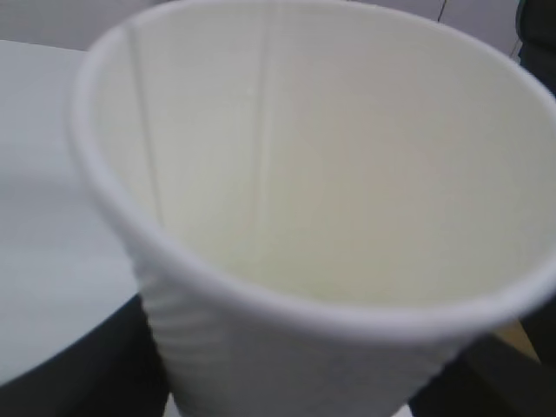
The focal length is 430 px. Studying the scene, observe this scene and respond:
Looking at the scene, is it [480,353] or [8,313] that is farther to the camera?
[8,313]

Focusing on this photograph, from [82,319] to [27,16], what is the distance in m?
0.545

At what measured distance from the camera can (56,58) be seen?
482 millimetres

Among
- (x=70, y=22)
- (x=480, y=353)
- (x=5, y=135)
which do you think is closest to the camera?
(x=480, y=353)

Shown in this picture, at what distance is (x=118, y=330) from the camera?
77mm

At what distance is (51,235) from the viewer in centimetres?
26.1

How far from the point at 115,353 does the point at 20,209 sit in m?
0.246

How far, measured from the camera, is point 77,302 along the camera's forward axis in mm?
224

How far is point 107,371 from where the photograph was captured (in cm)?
6.7

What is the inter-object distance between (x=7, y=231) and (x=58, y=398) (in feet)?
0.776

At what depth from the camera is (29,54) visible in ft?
1.568

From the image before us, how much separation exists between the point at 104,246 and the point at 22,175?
9.6cm

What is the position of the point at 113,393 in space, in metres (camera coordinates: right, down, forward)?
(-0.027, 0.032, 0.070)

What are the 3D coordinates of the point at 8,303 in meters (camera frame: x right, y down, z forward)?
(-0.134, 0.054, 0.215)

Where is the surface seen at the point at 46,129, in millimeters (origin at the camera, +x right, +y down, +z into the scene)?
(-193, -55, 360)

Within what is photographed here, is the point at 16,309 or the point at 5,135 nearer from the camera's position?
the point at 16,309

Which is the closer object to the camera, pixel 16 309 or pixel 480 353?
pixel 480 353

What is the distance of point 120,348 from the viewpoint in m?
0.072

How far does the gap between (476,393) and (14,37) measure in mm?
710

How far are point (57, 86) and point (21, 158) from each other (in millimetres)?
139

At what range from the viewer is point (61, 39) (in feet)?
2.009

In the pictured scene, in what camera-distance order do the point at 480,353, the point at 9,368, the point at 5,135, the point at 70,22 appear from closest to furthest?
the point at 480,353 → the point at 9,368 → the point at 5,135 → the point at 70,22

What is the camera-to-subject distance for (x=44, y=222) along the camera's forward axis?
0.269 metres
